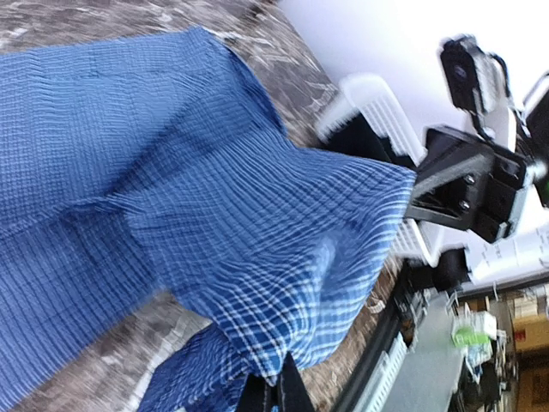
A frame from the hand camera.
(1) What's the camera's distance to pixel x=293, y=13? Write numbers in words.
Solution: Sixty-seven centimetres.
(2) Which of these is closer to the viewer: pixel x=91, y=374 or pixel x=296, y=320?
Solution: Pixel x=296, y=320.
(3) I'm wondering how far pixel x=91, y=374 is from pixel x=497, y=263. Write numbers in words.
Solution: Sixty-one centimetres.
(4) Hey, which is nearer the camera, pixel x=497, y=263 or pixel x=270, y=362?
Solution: Pixel x=270, y=362.
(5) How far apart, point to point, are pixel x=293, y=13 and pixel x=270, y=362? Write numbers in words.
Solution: Eighty-two centimetres.
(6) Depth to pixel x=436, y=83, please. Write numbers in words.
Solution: Fifty-six centimetres.
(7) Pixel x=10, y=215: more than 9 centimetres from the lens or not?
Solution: Yes.
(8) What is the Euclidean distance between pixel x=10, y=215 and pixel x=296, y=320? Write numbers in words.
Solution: Twenty-two centimetres.
